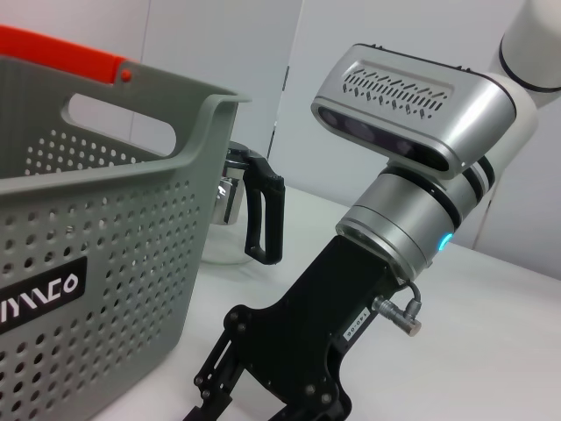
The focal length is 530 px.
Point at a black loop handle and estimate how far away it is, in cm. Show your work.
Pixel: (259, 179)
Opposite edges: (264, 158), (265, 264)
Apparent size = √((265 - 264)² + (264 - 158)²) = 106 px
Actual size ≈ 11.0 cm
Depth = focal length × actual size / apparent size = 530 × 11.0 / 106 = 55.0 cm
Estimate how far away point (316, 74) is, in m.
0.93
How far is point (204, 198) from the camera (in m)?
0.35
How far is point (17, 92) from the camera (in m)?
0.45
